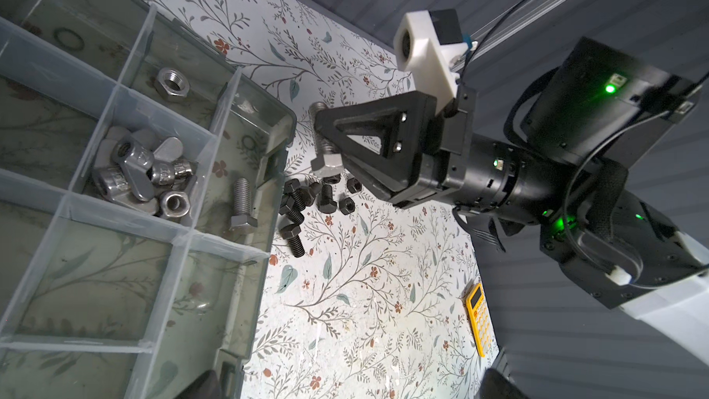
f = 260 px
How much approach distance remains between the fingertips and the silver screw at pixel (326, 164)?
5.4 inches
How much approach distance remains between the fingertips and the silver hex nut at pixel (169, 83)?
8.3 inches
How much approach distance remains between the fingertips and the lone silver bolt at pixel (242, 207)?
7.0 inches
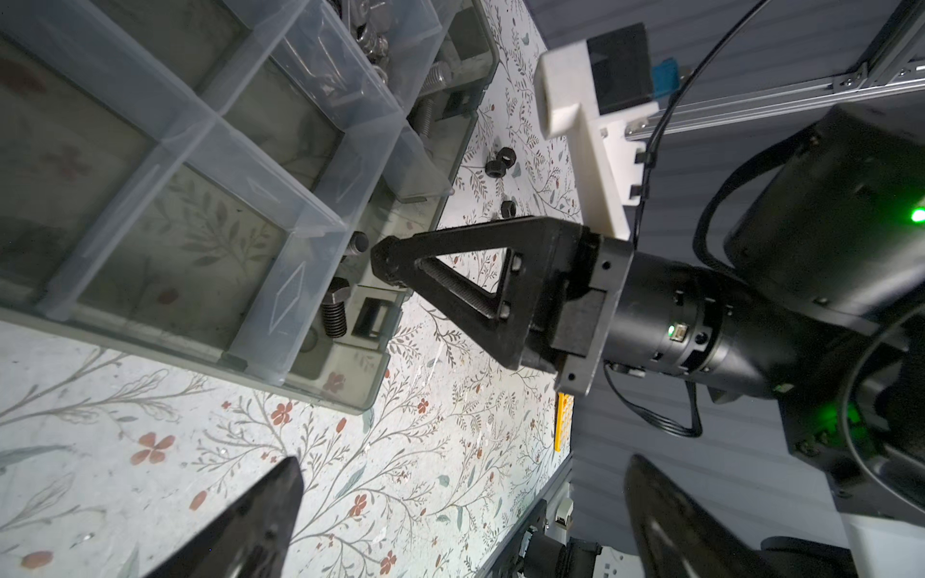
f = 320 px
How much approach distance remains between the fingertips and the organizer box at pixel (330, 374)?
4.3 inches
